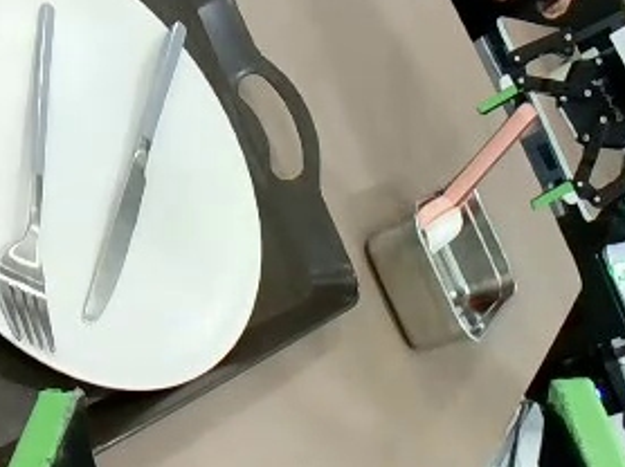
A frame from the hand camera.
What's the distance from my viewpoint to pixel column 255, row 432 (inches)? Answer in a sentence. The z-distance from the camera to pixel column 255, row 432 is 18.6 inches.
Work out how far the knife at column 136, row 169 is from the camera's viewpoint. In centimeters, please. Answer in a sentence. The knife at column 136, row 169 appears at a camera distance of 44.5 centimeters.
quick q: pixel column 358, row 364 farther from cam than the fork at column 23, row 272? Yes
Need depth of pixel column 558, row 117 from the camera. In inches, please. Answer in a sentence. The camera is separated from pixel column 558, row 117 by 85.9 inches.
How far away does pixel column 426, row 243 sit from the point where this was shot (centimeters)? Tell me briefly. The depth of pixel column 426, row 243 is 63.7 centimeters.
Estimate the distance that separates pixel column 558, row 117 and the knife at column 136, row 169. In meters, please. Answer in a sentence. The straight-line distance between pixel column 558, row 117 and the knife at column 136, row 169 is 1.925 meters.
